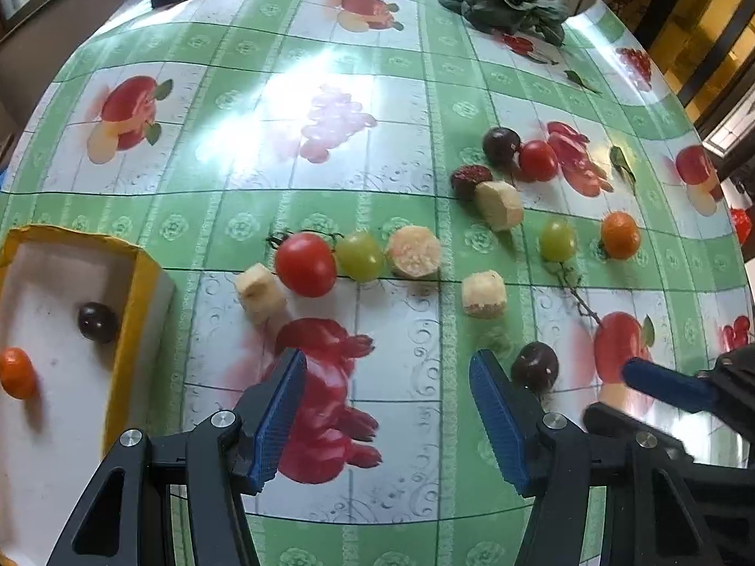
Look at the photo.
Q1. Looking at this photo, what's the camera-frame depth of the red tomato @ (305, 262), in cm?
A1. 16.2

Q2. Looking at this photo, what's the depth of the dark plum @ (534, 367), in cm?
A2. 15.6

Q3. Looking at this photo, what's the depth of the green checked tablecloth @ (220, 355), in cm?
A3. 16.2

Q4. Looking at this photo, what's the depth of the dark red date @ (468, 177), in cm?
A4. 20.1

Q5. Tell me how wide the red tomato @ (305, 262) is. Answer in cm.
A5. 3.0

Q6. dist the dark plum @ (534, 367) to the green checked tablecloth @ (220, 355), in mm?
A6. 167

